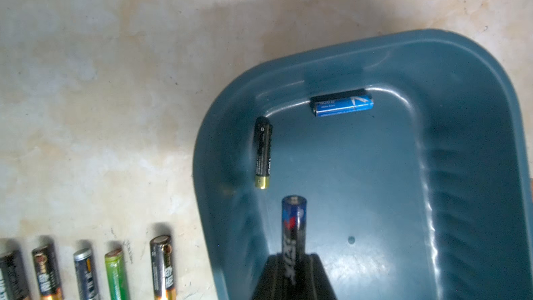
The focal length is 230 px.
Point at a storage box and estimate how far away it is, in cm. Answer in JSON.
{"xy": [508, 101], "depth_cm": 11.0}
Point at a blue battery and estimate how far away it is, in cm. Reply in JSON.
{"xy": [342, 103], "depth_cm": 16.1}
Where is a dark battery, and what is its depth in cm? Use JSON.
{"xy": [293, 224], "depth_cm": 7.8}
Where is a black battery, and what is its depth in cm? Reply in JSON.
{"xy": [262, 153], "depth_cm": 15.4}
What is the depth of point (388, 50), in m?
0.11
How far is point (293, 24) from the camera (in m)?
0.17
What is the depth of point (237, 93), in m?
0.11
